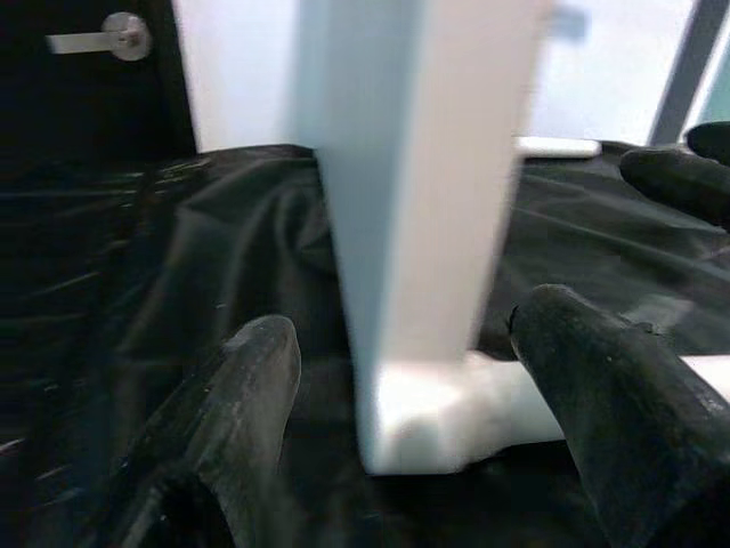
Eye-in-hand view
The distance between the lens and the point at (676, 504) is 0.057 m.
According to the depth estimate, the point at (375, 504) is 0.189 m from the camera.
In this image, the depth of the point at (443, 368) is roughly 0.188 m.
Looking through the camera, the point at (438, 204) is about 0.150 m away.
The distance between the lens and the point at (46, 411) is 0.229 m.
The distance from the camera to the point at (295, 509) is 0.184 m.
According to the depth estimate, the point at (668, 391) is 0.062 m from the camera.
